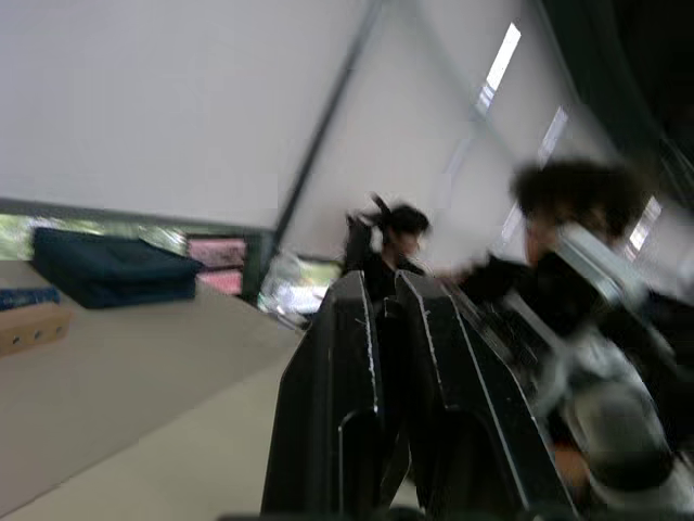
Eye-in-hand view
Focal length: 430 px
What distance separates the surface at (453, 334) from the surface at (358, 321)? approx 1.5 centimetres
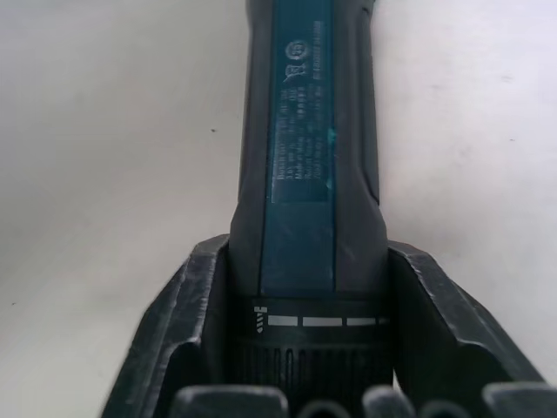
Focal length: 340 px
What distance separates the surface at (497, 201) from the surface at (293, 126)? approx 7.3 centimetres
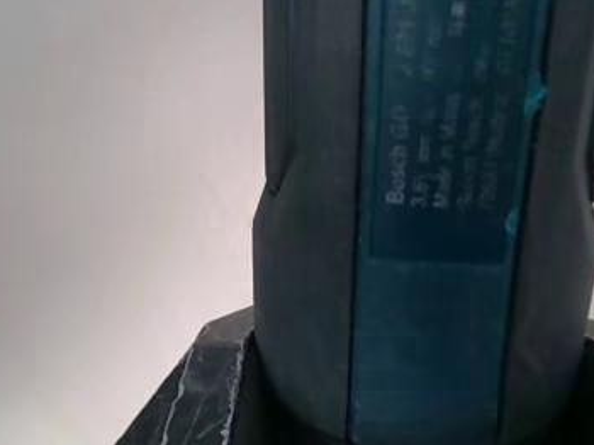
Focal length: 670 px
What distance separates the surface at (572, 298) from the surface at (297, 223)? approx 2.8 centimetres
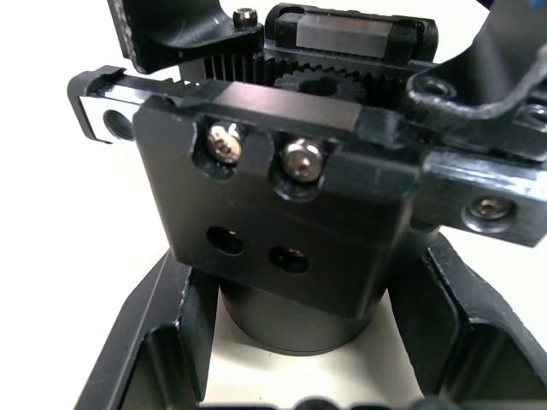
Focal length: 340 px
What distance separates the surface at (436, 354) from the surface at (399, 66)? approx 5.4 centimetres
